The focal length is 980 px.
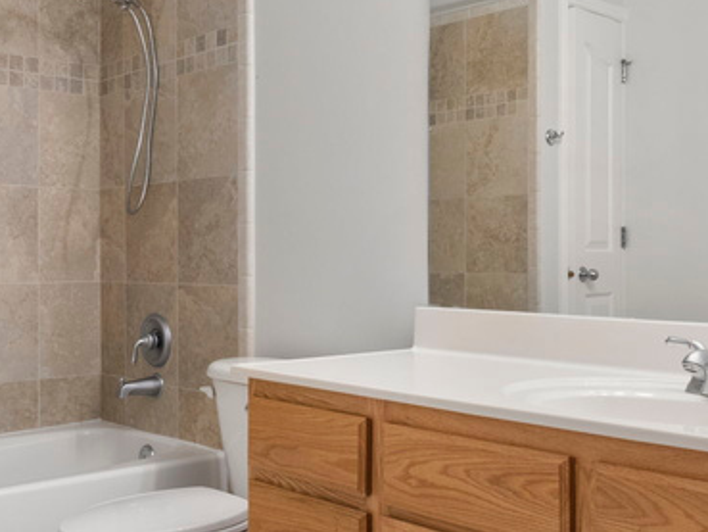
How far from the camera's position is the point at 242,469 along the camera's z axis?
8.27 ft

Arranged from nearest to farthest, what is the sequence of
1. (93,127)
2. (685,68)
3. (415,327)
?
(685,68)
(415,327)
(93,127)

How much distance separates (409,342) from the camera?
2335 mm

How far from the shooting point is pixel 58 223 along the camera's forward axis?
3331mm

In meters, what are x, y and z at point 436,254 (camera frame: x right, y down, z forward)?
(0.19, -0.03, 2.25)

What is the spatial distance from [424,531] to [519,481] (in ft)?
0.74

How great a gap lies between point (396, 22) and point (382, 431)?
3.64 feet

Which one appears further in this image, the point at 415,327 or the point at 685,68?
the point at 415,327

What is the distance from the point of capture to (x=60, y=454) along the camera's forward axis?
319cm

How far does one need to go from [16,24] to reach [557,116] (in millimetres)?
2047

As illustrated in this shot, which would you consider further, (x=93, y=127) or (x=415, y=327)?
(x=93, y=127)

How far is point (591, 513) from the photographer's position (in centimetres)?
132

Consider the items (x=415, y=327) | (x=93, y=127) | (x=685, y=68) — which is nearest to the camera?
(x=685, y=68)

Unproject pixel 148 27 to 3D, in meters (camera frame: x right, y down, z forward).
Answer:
(-0.68, -0.78, 3.17)

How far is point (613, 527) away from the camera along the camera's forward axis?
4.26 feet

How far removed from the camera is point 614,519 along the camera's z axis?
1.30 m

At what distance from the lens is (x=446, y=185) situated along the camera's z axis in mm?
2218

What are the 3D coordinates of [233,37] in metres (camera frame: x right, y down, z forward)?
(-0.35, -0.66, 2.82)

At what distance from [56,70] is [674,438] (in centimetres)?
270

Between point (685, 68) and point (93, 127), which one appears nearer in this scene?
point (685, 68)

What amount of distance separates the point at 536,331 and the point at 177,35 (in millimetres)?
1631

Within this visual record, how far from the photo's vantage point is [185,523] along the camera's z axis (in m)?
2.20

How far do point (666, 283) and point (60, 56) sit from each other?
2327 millimetres
